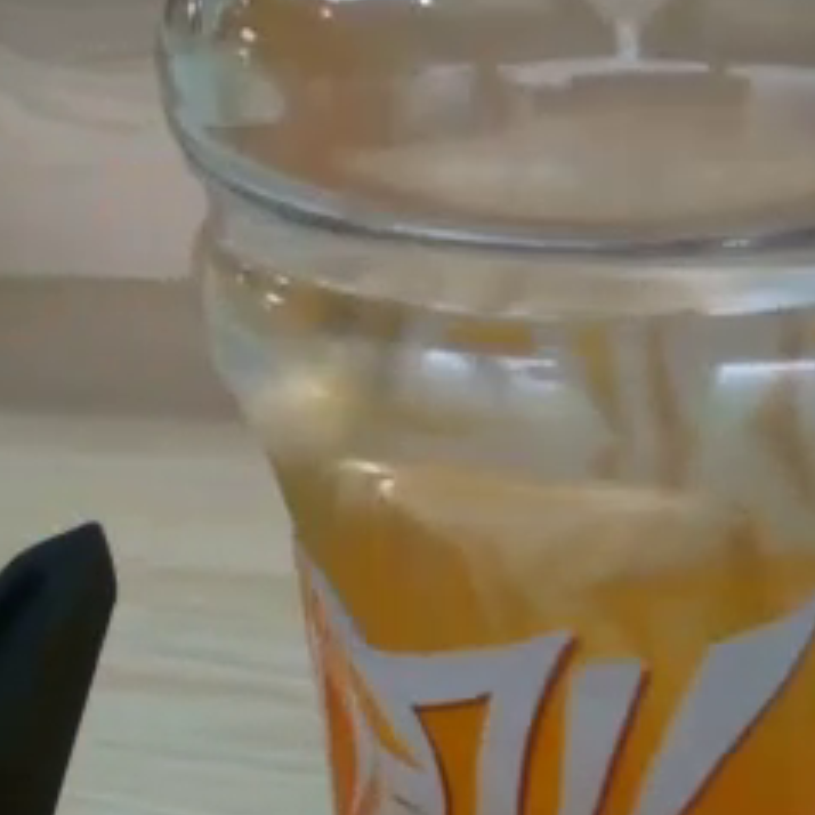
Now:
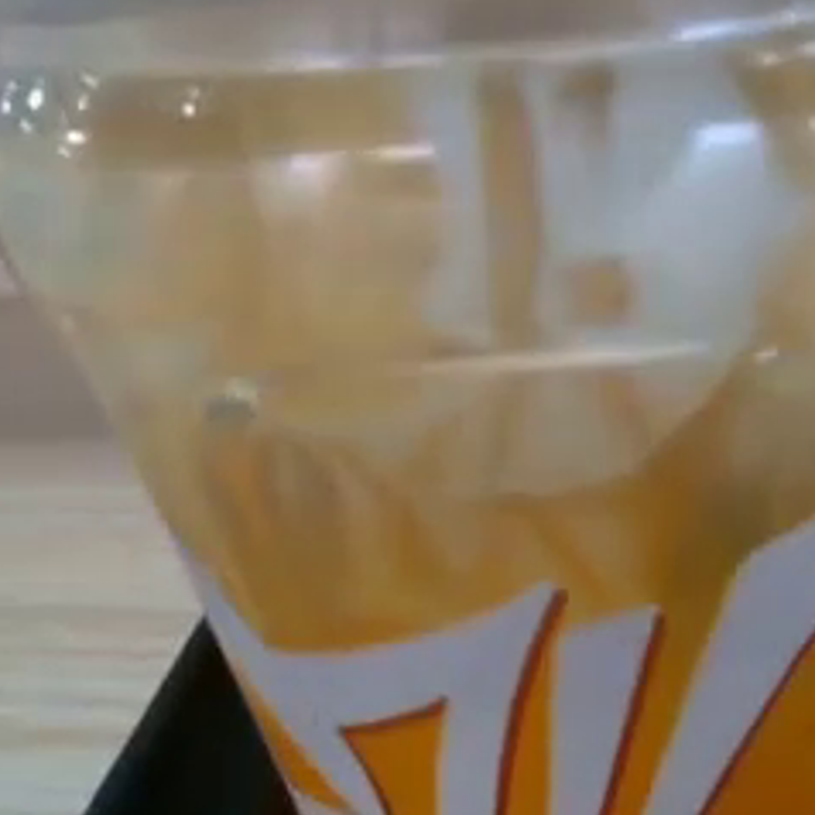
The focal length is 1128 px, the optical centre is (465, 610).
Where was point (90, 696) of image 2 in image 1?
[199, 651]
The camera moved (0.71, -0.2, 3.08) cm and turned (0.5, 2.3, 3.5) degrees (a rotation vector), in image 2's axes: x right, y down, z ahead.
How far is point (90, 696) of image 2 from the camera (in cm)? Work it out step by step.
Match in image 1: (199, 651)
Lens distortion: small
Corrected for the turn = (199, 651) rotated by (-0.5, -2.3, -3.5) degrees = (154, 679)
Parallax in x = 154 − 90 = 64 px
Pixels from centre = 154 − 465 = -311 px
Depth = (focal length × move right − pixels from centre × move ahead) / parallax = (1128 × 0.71 − (-311) × 3.08) / 64 = (800.88 − (-957.88)) / 64 = 1758.76 / 64 = 27.5 cm
